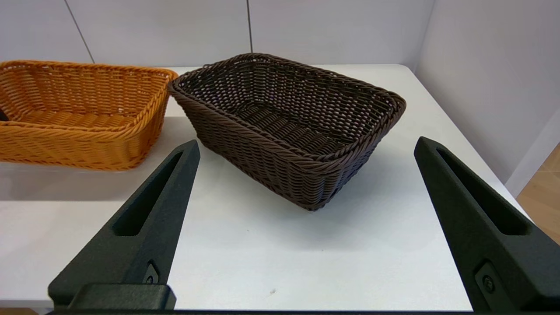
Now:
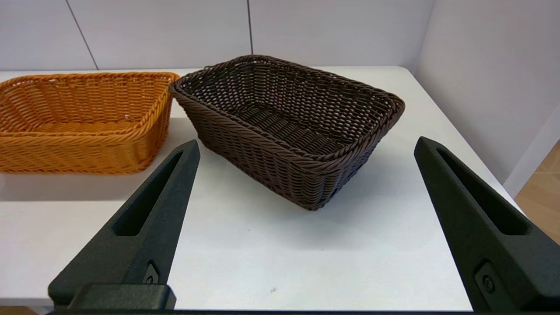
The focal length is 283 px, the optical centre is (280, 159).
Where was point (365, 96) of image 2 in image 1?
[365, 95]
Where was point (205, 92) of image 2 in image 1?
[204, 90]
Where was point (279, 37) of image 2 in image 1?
[279, 34]
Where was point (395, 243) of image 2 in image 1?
[395, 244]
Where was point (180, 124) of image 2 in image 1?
[177, 123]
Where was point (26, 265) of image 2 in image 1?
[24, 265]
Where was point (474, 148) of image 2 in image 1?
[474, 147]
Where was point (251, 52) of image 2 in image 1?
[250, 50]
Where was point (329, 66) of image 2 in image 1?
[329, 64]
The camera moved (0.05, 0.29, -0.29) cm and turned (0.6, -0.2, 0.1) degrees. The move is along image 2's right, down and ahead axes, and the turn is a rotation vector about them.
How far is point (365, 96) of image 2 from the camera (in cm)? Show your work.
Same point in image 1: (365, 95)
Lens distortion: small
Corrected for the turn = (365, 95) rotated by (-0.6, 0.2, -0.1) degrees = (366, 98)
Disparity in y = 98 − 96 = 2 px, too small to triangulate
Depth by eye ≈ 39.2 cm
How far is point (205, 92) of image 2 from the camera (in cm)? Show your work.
Same point in image 1: (204, 90)
Lens distortion: small
Corrected for the turn = (204, 90) rotated by (-0.6, 0.2, -0.1) degrees = (205, 93)
Disparity in y = 93 − 92 = 1 px, too small to triangulate
Depth by eye ≈ 45.3 cm
